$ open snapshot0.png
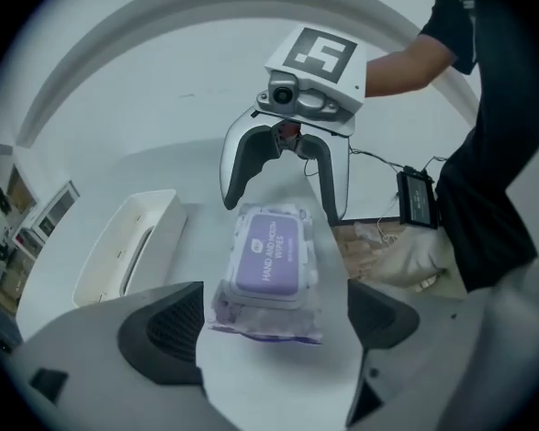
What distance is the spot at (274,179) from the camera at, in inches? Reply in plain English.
13.2 inches or so.
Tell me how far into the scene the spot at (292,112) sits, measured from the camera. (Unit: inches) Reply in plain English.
The camera is 4.6 inches from the spot at (292,112).
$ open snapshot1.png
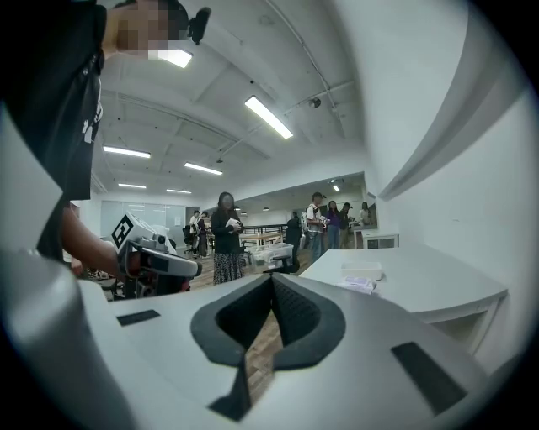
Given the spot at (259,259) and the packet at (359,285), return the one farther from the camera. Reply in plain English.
The spot at (259,259), by depth.
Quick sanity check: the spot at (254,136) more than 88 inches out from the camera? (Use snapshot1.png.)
yes
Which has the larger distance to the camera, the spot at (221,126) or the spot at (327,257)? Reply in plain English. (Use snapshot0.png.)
The spot at (221,126) is more distant.
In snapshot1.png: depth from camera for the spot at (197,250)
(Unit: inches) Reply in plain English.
Roughly 167.7 inches.
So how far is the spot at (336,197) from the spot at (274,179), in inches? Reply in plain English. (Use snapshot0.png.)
I get 9.4 inches.
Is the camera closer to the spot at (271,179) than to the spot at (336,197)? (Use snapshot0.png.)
no
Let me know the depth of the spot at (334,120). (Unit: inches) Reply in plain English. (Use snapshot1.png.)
About 90.7 inches from the camera.
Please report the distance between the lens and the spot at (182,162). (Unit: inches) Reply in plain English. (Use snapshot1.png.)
Roughly 170.1 inches from the viewpoint.
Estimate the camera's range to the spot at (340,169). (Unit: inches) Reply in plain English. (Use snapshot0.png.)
It's 4.4 inches away.
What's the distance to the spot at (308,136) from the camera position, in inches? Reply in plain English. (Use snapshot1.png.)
About 111.0 inches.
